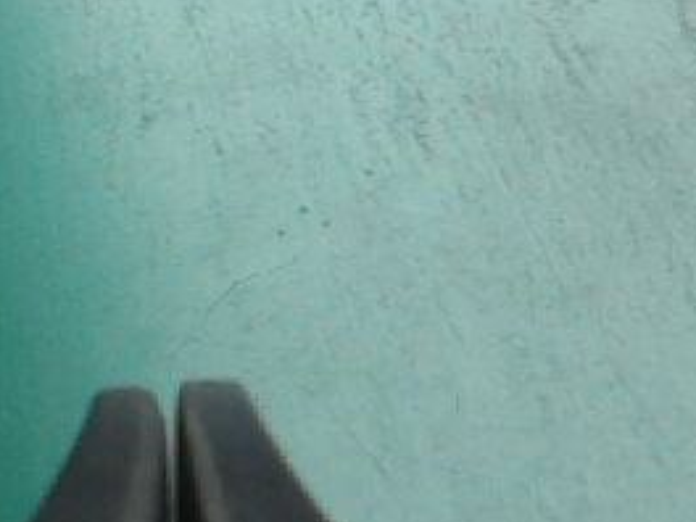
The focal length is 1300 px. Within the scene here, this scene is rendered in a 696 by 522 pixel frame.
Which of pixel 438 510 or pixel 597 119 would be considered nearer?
pixel 438 510

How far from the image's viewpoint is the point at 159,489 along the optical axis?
0.320ft

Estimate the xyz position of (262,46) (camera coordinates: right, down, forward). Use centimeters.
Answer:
(-3.5, -8.9, 53.5)

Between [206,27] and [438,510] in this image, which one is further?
[206,27]

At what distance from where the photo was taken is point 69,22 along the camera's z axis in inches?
21.49

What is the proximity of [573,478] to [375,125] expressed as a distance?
15.8 centimetres

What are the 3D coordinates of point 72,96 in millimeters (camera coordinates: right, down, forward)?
(-111, -67, 519)

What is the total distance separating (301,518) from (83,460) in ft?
0.060

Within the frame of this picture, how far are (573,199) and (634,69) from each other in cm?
7.2

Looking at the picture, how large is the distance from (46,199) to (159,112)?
0.197ft

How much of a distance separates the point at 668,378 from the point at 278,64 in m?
0.194

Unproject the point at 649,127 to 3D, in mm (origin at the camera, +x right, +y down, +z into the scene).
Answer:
(111, -50, 505)

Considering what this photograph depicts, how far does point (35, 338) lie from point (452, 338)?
0.466 ft

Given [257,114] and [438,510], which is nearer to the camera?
[438,510]

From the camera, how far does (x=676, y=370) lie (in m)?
0.442

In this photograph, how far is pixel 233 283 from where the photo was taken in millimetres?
462

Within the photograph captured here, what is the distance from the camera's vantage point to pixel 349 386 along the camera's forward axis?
43.7 cm

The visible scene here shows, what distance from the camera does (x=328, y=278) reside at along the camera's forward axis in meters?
0.464

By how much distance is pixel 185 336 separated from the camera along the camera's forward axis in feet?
1.472

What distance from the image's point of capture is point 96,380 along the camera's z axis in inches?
17.25

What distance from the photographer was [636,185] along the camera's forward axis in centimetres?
48.9
